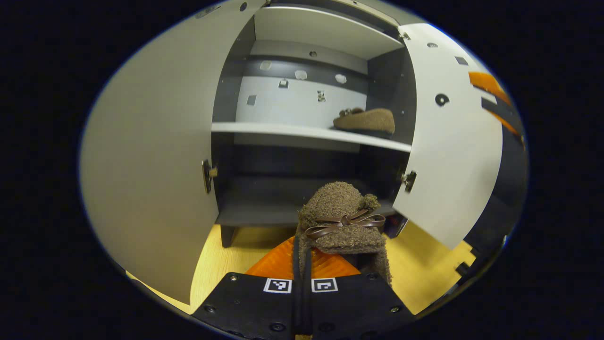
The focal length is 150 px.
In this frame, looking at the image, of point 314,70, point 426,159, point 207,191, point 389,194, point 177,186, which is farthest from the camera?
point 314,70

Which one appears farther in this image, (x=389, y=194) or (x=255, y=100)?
(x=255, y=100)

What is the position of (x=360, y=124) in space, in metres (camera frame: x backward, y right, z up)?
(-0.352, 0.152, 0.143)

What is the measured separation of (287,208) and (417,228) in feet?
1.55

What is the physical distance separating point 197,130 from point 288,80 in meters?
0.42

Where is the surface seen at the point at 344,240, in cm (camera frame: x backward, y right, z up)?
(-10.2, 3.3, -5.8)

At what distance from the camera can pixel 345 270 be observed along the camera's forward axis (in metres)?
0.08

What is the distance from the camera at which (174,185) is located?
0.12 metres

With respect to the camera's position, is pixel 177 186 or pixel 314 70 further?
pixel 314 70

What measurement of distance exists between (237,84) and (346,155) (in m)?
0.46

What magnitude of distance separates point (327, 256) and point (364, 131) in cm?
34.4

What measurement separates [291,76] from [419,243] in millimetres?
772

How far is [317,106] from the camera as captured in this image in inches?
19.34

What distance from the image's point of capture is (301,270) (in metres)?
0.08

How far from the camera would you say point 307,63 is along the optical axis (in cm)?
41.3

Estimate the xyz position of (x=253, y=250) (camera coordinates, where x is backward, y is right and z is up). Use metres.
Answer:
(-0.294, -0.112, -0.204)

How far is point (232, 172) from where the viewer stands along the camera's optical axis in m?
0.43

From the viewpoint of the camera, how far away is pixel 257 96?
1.437 ft

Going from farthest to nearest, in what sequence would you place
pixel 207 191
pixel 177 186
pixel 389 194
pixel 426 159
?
pixel 389 194 > pixel 426 159 > pixel 207 191 > pixel 177 186

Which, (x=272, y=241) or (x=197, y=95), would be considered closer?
(x=197, y=95)

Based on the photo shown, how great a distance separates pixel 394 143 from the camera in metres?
0.28

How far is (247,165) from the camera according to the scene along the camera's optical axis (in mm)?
471

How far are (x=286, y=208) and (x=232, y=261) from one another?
190mm
